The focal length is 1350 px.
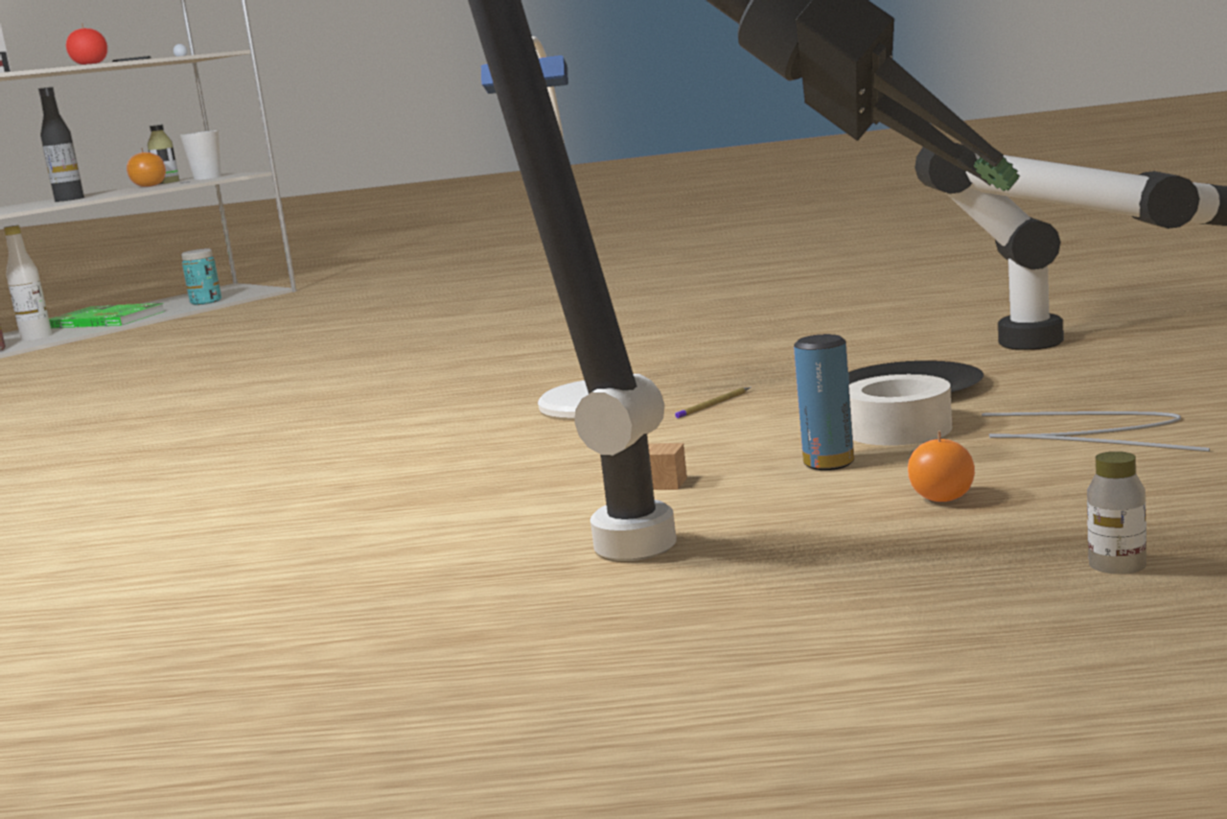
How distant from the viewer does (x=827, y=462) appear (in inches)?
54.20

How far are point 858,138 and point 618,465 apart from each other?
1.139ft

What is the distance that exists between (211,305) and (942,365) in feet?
5.922

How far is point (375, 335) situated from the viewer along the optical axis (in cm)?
241.5

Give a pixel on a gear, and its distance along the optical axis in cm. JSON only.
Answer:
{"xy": [998, 174], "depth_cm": 96.7}

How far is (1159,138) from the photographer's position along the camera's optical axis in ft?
13.512

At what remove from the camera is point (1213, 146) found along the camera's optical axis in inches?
148.21

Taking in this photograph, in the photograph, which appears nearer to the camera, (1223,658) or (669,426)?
(1223,658)

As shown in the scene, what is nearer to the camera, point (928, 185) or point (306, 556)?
point (306, 556)

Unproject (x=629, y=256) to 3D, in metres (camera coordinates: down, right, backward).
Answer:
(-0.340, 0.035, -2.993)

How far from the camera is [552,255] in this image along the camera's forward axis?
3.820 ft

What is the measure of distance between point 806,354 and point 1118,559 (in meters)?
0.401

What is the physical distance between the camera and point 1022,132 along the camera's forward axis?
482.8 centimetres

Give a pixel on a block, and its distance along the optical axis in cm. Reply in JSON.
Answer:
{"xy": [667, 465], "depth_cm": 137.5}

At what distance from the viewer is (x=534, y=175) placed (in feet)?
3.773

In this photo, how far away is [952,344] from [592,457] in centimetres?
60.6

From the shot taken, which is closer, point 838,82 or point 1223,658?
point 1223,658

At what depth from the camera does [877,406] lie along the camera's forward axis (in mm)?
1437

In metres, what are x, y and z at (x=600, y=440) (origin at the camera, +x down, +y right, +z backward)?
(0.027, -0.011, -1.181)
